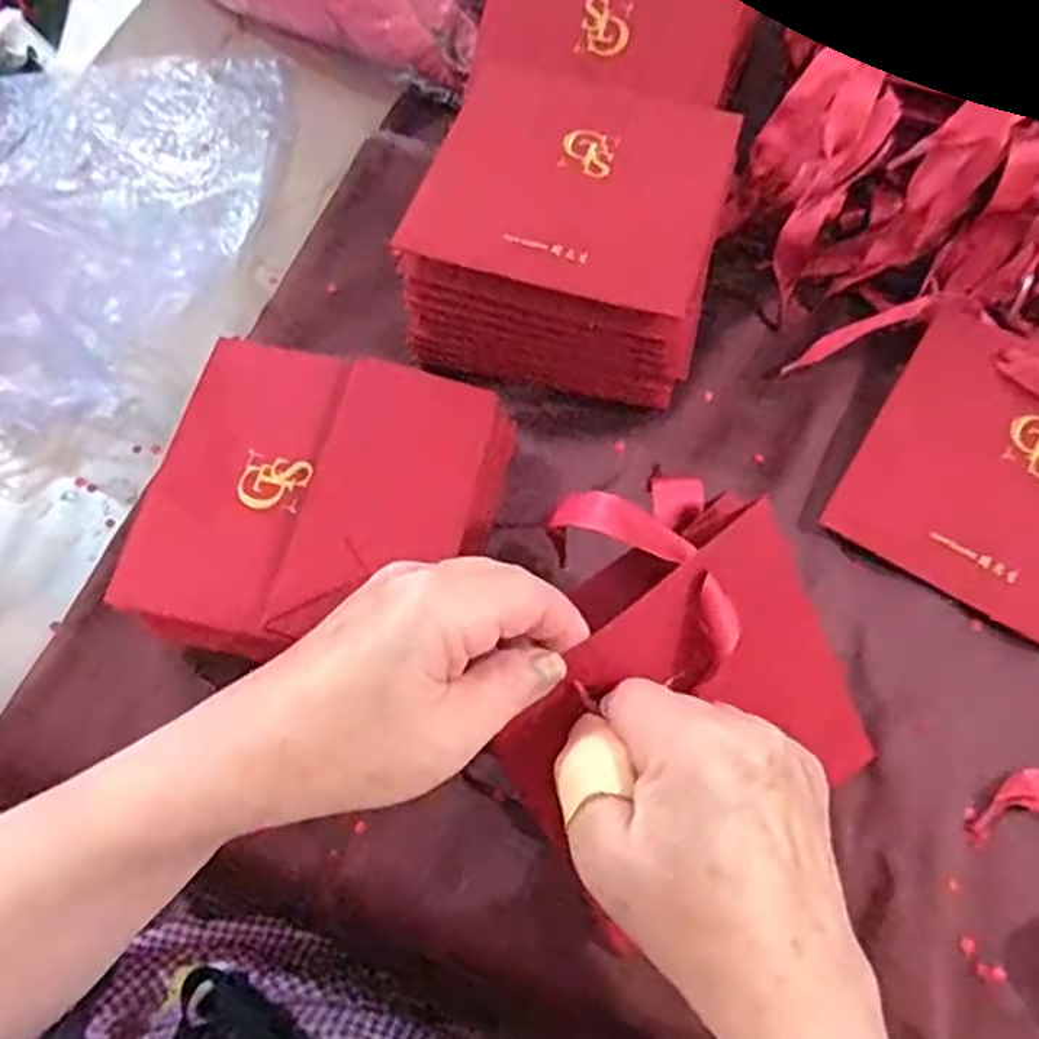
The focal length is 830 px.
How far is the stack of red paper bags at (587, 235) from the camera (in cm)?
43.5
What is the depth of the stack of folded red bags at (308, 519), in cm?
39.0
